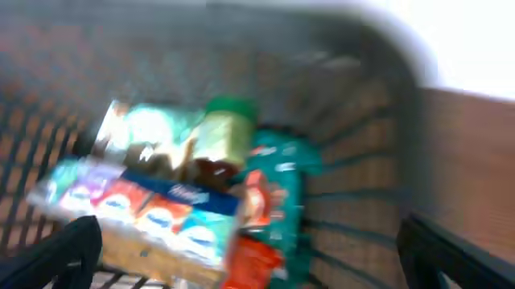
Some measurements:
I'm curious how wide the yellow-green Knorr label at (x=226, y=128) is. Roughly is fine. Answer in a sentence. The yellow-green Knorr label at (x=226, y=128) has a width of 6 cm.
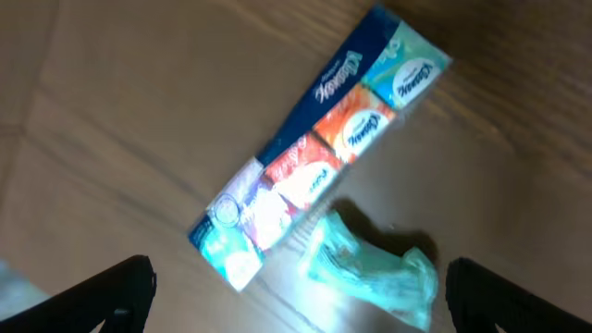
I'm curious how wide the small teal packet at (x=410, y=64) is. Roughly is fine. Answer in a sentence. The small teal packet at (x=410, y=64) has a width of 4 cm.
